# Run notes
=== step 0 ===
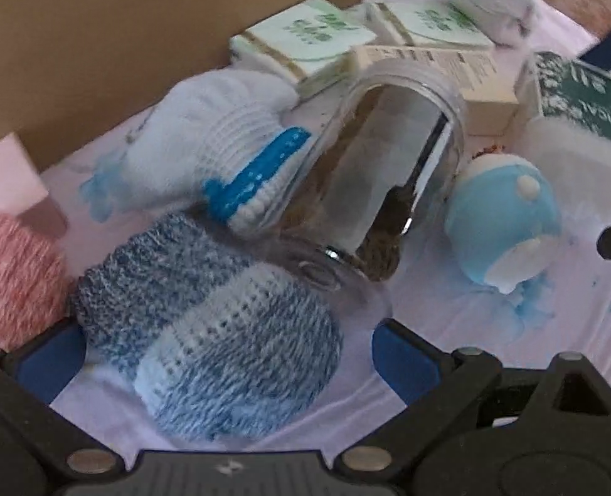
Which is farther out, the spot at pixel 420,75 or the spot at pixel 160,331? the spot at pixel 420,75
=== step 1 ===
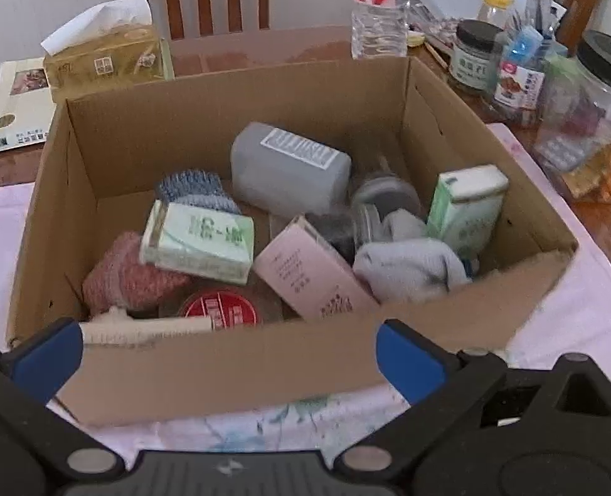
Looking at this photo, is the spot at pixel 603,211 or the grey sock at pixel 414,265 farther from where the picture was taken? the spot at pixel 603,211
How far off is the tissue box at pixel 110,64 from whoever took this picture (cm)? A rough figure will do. around 44cm
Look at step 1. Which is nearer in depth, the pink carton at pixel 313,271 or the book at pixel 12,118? the pink carton
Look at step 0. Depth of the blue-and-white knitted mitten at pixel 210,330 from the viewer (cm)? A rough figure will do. around 12cm
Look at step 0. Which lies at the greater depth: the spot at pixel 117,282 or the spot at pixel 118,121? the spot at pixel 118,121
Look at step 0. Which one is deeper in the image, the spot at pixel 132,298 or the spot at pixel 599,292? the spot at pixel 599,292
